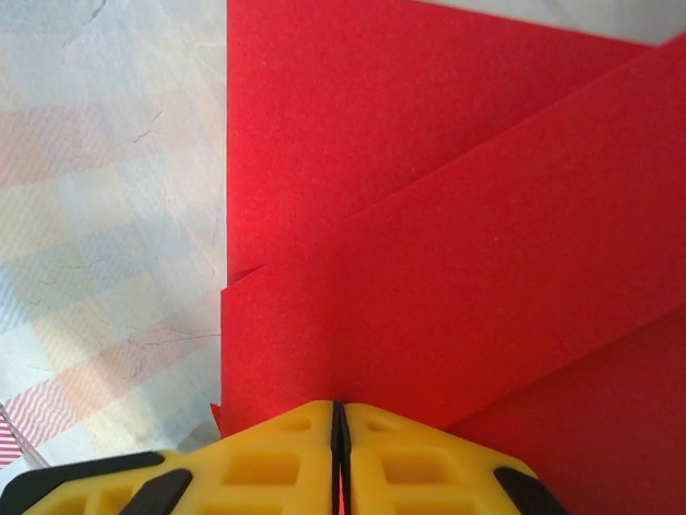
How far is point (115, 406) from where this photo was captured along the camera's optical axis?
202mm

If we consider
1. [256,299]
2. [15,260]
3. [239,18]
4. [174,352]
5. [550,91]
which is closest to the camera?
[550,91]

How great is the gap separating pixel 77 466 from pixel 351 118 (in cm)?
12.6

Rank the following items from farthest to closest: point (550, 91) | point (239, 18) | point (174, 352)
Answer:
point (174, 352)
point (239, 18)
point (550, 91)

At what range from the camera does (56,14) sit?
0.337 ft

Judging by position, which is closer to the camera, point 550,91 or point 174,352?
point 550,91

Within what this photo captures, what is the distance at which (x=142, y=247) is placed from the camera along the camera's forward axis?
0.122 m

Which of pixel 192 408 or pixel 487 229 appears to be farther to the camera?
pixel 192 408

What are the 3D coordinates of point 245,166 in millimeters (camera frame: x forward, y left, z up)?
(81, 19, 17)

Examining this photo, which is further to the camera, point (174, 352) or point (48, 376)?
point (48, 376)

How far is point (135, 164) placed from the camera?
0.107 m

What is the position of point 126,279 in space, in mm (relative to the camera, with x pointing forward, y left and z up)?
(137, 70, -7)

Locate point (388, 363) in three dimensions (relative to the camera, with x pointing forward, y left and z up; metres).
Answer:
(0.076, -0.008, -0.019)

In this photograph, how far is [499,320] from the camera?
0.061 m

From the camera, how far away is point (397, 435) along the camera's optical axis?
0.072m

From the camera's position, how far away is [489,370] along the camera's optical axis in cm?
6.4

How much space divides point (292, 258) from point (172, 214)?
0.042 meters

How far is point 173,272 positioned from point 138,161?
3.0 cm

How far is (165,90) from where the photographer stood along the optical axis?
0.290 ft

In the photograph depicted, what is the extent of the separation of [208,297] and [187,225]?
0.064ft

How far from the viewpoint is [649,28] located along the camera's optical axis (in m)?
0.041

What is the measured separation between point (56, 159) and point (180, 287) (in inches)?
2.57

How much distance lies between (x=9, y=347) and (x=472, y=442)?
38.0 centimetres
